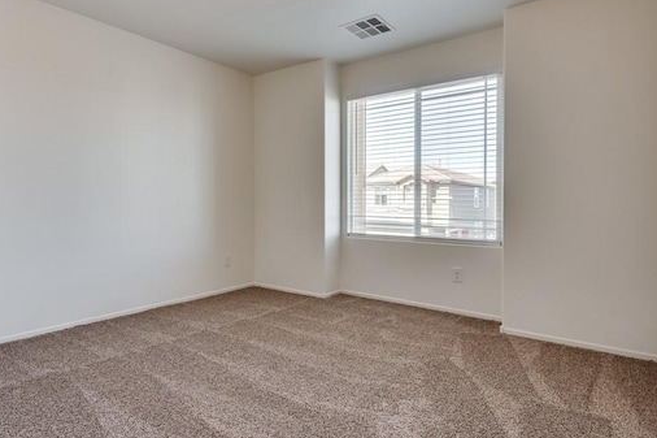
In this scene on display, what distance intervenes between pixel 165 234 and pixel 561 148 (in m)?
3.49

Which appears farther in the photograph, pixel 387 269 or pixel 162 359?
pixel 387 269

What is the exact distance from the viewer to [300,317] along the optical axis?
3.57 metres

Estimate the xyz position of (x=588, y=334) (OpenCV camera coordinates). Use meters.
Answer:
(1.80, 0.79, 2.79)

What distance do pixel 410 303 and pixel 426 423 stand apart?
207 centimetres

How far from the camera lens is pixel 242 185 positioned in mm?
4684

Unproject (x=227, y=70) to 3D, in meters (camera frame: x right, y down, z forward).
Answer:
(-1.12, -1.65, 4.47)

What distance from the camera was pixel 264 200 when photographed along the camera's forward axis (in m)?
4.75

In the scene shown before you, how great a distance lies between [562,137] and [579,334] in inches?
54.8

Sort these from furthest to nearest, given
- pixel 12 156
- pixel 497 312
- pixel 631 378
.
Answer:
pixel 497 312
pixel 12 156
pixel 631 378

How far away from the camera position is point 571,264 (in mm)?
2836

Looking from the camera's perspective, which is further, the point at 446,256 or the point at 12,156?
the point at 446,256

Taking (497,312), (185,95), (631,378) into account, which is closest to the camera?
(631,378)

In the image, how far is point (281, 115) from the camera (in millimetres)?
4533

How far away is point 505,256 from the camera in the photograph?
124 inches

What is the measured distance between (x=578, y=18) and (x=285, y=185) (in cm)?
304

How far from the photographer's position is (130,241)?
3.68 meters

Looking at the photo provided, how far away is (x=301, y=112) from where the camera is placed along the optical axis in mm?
4348

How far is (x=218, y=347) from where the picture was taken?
112 inches

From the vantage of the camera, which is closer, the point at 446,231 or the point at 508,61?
the point at 508,61

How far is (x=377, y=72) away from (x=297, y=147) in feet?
3.76

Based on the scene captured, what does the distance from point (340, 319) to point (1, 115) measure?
2942 mm

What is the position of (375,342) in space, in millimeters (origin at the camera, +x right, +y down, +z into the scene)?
(342, 881, 2942)
